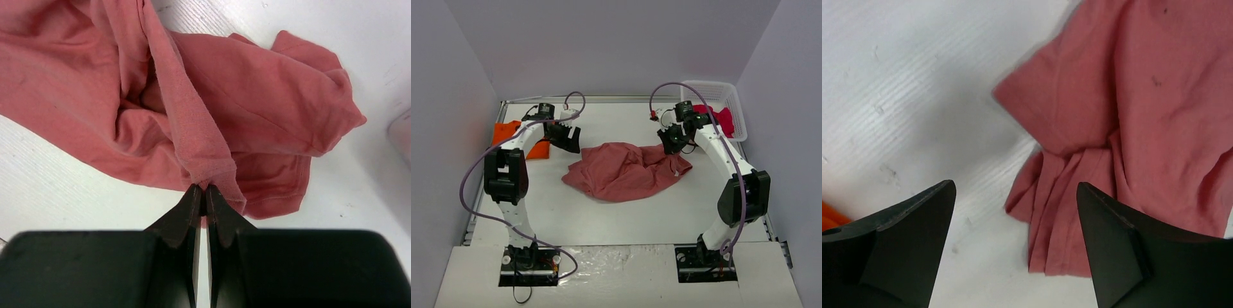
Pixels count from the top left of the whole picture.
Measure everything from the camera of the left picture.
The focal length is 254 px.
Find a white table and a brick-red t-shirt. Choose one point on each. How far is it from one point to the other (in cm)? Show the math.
White table: at (58, 186), depth ≈ 30.8 cm
Brick-red t-shirt: at (257, 96), depth ≈ 22.6 cm
Offset in the image plane ≈ 24.3 cm
Depth offset = 30.8 − 22.6 = 8.2 cm
Distance = √(offset in the image plane² + depth offset²) = √(24.3² + 8.2²) = 25.6 cm
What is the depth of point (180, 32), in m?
0.235
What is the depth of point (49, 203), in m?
0.317
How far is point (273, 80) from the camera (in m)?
0.217
